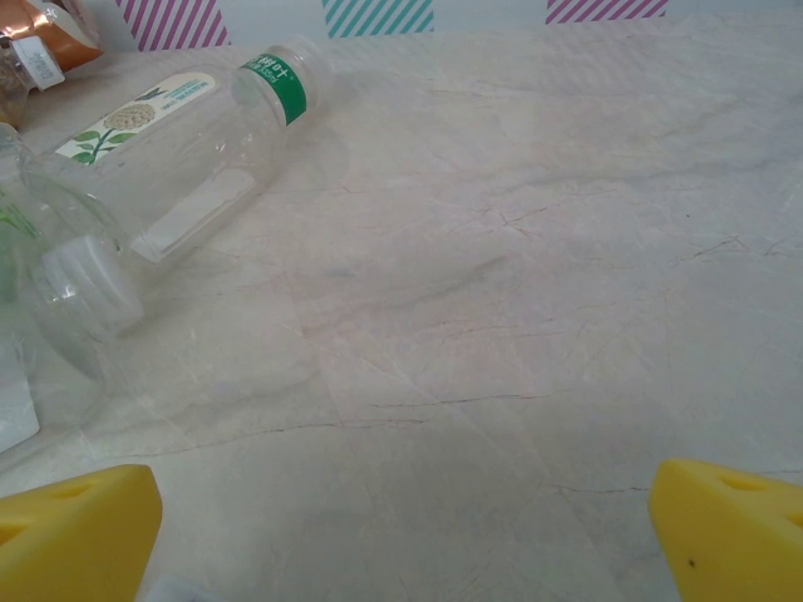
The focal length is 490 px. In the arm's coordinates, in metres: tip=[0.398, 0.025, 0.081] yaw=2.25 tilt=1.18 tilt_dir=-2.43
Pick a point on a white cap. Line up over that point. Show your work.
White cap: at (31, 50)
Where the gripper would land: (423, 576)
Gap right in the picture ≈ -0.247 m
Gap up in the picture ≈ 0.311 m
Picture right, in the arm's axes = (cos(yaw), sin(yaw)) = (cos(2.25), sin(2.25)) = (-0.628, 0.778)
Picture up, in the arm's axes = (-sin(yaw), cos(yaw)) = (-0.778, -0.628)
Move = gap right × picture right + gap up × picture up = -0.247 × (-0.628, 0.778) + 0.311 × (-0.778, -0.628) = (-0.087, -0.387) m
New position = tip + move = (0.398, 0.025) + (-0.087, -0.387) = (0.311, -0.362) m
Length of the move = √((-0.087)² + (-0.387)²) = 0.397 m
Lined up to begin with (within 0.02 m)? 0.397 ≥ 0.02, so no
